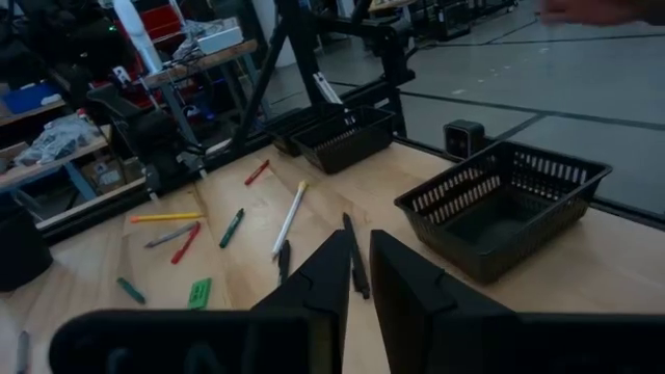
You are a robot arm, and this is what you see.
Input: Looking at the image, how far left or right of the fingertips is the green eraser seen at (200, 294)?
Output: Left: 16.2 cm
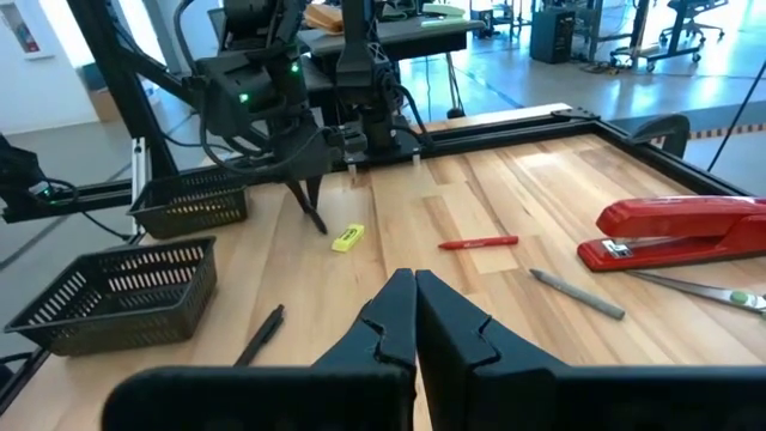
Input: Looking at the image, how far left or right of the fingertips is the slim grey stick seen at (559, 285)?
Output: Right: 15.6 cm
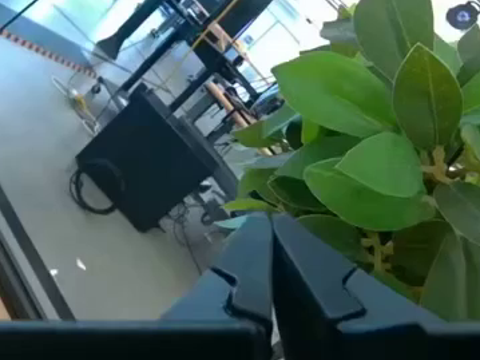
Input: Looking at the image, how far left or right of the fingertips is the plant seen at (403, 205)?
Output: Right: 4.4 cm
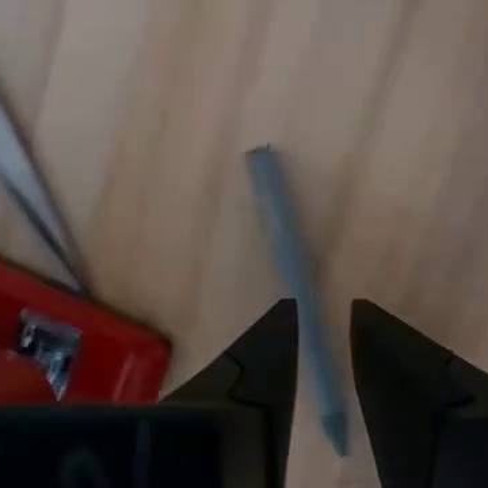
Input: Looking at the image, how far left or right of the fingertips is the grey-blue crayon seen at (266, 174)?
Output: Left: 1.7 cm
